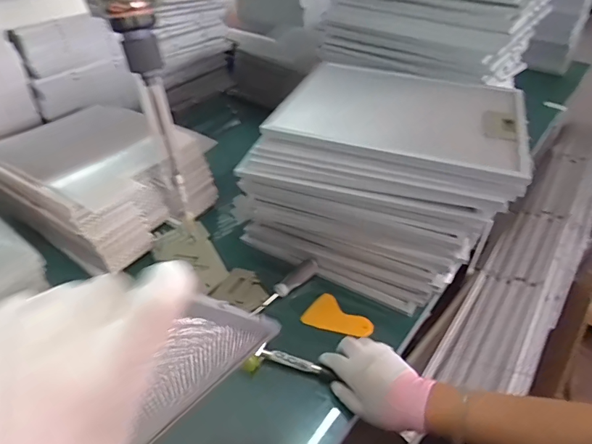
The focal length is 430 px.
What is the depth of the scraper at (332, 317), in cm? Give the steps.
Opposite edges: (306, 309), (373, 330)
Actual size ≈ 11.2 cm
Size in pixels = sqrt((373 - 306)^2 + (330 - 309)^2) = 70 px
Distance = focal length * actual size / size in pixels = 430 * 11.2 / 70 = 68.8 cm
